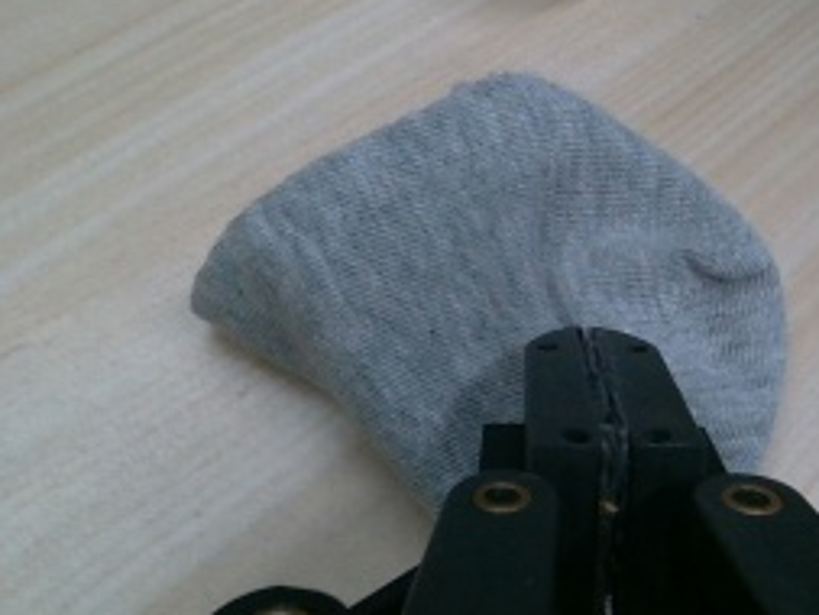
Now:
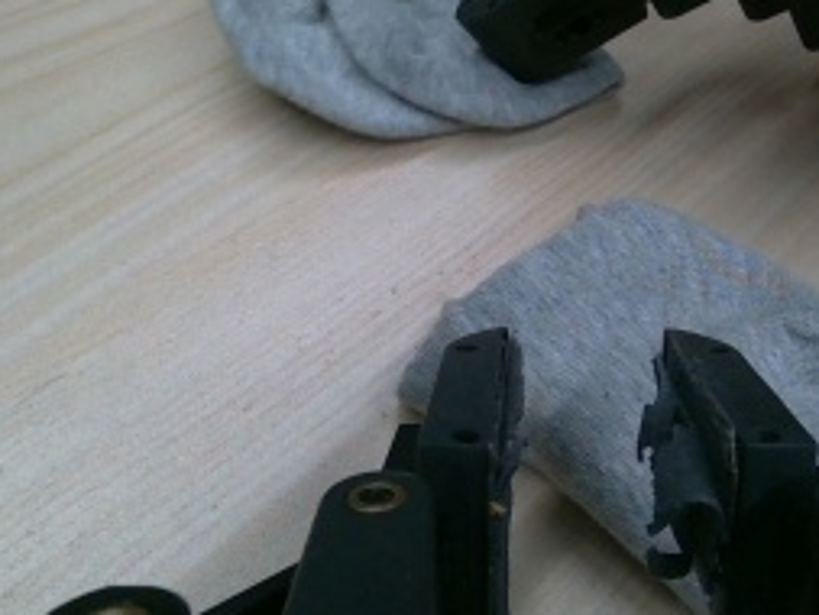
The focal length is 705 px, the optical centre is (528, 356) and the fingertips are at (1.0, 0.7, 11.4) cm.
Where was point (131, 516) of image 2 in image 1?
[98, 521]
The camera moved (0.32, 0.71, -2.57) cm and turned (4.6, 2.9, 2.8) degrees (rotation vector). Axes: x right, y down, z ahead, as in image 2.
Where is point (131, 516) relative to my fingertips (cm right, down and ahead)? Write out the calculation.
Match in image 1: (98, 521)
Lens distortion: small
With the camera's turn undone = (98, 521) rotated by (-4.6, -2.9, -2.8) degrees = (47, 612)
Parallax in y = 612 − 516 = 96 px
Pixels from centre = 612 − 356 = 256 px
Depth = (focal length × move down − pixels from centre × move ahead) / parallax = (705 × 0.71 − 256 × (-2.57)) / 96 = (500.55 − (-657.92)) / 96 = 1158.47 / 96 = 12.1 cm
Right of the camera = (x − centre x) × depth / focal length = (131 − 528) × 12.1 / 705 = -6.8 cm
Down from the camera = (y − centre y) × depth / focal length = (516 − 356) × 12.1 / 705 = 2.7 cm
Offset = (right, down, depth) − fingertips = (-6.8, 2.7, 12.1) − (1.0, 0.7, 11.4) = (-7.8, 2.0, 0.7) cm
Between the fingers? no
